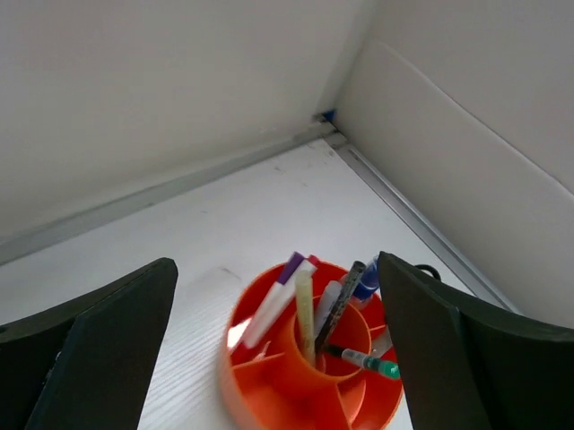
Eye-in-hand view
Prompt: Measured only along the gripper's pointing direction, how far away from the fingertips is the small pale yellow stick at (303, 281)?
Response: About 47mm.

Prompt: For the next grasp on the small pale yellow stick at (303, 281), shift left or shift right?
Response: Right.

